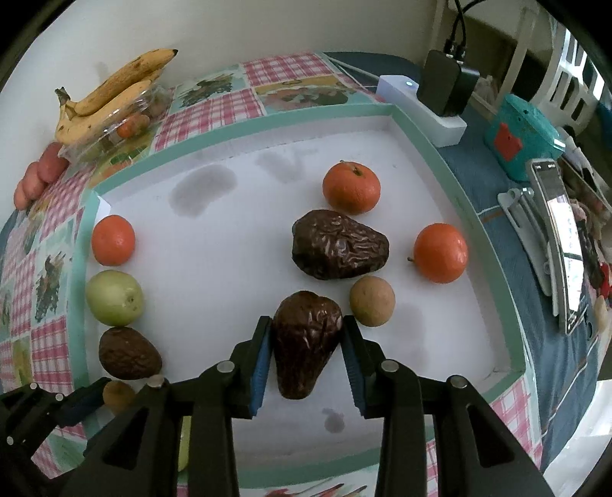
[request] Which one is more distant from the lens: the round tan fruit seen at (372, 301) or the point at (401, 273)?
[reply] The point at (401, 273)
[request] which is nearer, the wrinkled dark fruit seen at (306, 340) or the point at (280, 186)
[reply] The wrinkled dark fruit seen at (306, 340)
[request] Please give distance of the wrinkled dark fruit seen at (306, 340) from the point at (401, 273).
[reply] 7.6 cm
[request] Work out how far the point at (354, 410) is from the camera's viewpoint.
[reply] 11.1 cm
